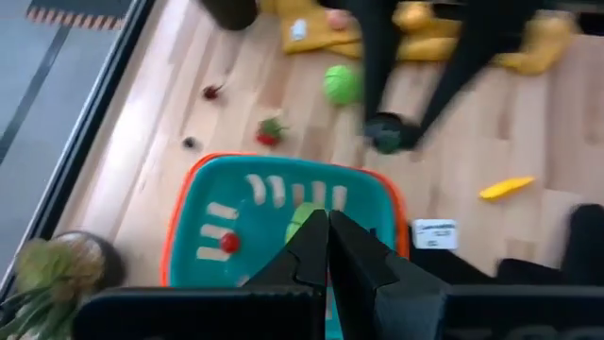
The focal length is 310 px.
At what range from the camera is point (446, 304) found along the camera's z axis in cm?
3.6

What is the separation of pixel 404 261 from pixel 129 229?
446 millimetres

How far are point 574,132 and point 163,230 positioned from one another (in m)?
0.558

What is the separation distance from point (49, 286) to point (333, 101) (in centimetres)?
39.8

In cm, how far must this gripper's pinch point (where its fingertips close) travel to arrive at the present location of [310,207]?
25.8

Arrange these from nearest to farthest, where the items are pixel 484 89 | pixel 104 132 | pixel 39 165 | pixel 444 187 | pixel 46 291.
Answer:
pixel 46 291 → pixel 444 187 → pixel 484 89 → pixel 104 132 → pixel 39 165

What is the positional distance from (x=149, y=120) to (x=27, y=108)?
1.591 metres

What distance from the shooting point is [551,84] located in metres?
0.414

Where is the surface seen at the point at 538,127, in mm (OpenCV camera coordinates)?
(309, -60, 399)

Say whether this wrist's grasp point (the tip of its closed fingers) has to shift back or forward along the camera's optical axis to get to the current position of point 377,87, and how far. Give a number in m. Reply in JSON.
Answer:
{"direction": "forward", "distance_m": 0.062}

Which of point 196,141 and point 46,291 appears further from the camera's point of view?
point 196,141

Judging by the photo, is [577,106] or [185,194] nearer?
[185,194]

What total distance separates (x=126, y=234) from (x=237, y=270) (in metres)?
0.169

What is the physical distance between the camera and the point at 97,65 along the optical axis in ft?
5.060

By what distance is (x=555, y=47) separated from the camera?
408 millimetres

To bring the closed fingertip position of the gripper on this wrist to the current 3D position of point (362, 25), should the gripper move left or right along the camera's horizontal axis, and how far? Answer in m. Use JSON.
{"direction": "right", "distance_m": 0.022}

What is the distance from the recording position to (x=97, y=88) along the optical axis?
479mm

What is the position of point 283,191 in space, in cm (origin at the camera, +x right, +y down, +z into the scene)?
(-2.7, 2.4, 40.0)

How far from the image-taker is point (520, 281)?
0.326m

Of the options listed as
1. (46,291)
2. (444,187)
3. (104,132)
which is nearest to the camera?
(46,291)

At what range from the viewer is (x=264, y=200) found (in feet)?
1.337

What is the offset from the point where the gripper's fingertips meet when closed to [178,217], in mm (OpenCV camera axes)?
(-144, 29, 218)

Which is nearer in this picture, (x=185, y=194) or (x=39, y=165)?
(x=185, y=194)

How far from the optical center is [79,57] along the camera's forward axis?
62.00 inches

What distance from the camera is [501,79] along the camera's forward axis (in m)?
0.423

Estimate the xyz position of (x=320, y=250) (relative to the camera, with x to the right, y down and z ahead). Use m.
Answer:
(0.004, 0.019, 0.074)
